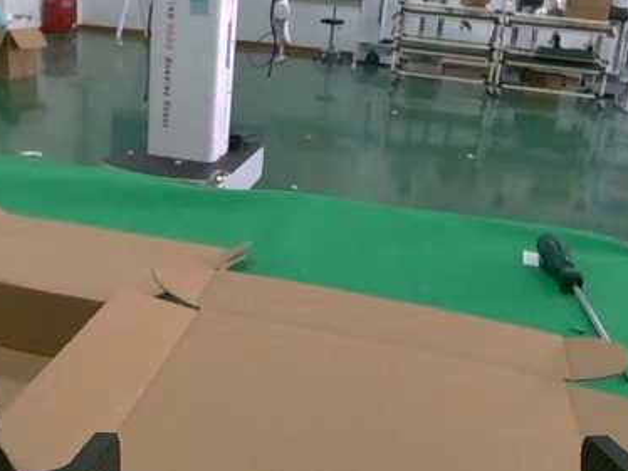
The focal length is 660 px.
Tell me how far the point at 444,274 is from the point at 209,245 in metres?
0.240

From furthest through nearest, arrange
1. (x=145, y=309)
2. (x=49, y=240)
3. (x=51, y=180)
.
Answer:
(x=51, y=180) > (x=49, y=240) > (x=145, y=309)

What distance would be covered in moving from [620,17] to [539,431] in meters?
5.974

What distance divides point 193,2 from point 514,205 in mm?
1882

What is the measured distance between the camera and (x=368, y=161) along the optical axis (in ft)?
12.379

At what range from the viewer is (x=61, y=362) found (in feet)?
1.187

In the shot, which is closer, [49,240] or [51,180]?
[49,240]

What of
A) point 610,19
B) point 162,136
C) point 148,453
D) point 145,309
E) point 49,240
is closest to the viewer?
point 148,453

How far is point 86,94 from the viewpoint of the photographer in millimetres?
4627

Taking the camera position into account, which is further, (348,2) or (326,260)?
(348,2)

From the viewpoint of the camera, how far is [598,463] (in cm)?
14.4

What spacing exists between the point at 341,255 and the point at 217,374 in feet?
0.978

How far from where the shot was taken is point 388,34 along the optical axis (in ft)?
20.095

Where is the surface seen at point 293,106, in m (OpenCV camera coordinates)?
(-0.155, -0.951, 4.782)

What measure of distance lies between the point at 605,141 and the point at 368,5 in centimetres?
268.1

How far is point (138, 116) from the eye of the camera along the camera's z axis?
4.240m

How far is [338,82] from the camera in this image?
5.656 meters

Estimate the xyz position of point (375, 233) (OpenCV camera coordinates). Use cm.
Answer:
(6.9, -0.3, 74.9)

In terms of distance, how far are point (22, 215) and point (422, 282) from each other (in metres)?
0.431

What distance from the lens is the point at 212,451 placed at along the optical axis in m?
0.345

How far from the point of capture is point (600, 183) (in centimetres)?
376.7

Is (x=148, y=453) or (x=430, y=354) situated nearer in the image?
(x=148, y=453)

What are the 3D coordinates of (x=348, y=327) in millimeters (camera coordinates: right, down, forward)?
(25, 68, 500)
